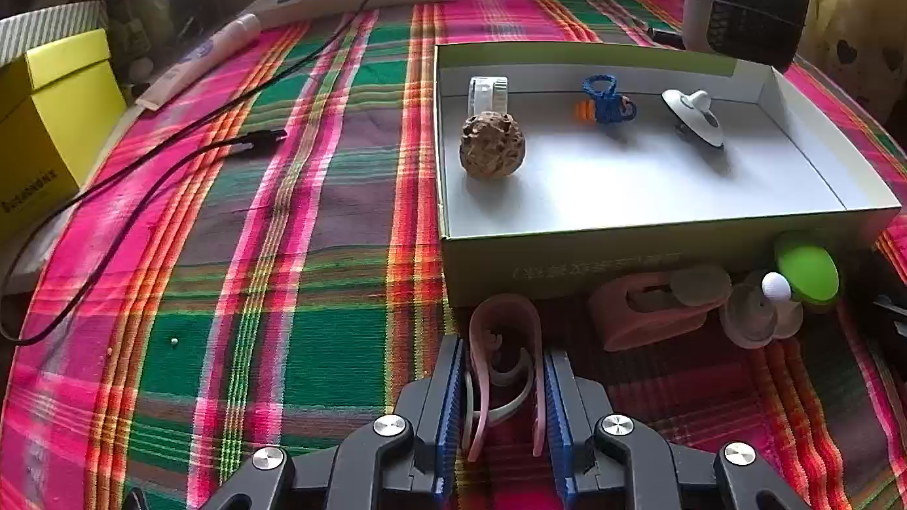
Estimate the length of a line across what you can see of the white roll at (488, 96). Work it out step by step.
True size ≈ 1.9 cm
Endpoints: (467, 96), (507, 96)
Size in pixels = 507 - 467 = 40 px
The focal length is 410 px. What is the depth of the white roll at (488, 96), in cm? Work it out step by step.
Depth = focal length · true size / size in pixels = 410 · 1.9 / 40 = 19.5 cm
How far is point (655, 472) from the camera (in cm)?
6.4
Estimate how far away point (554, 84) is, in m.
0.230
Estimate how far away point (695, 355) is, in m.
0.130
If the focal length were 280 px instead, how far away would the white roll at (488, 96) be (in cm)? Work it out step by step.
Depth = focal length · true size / size in pixels = 280 · 1.9 / 40 = 13.3 cm
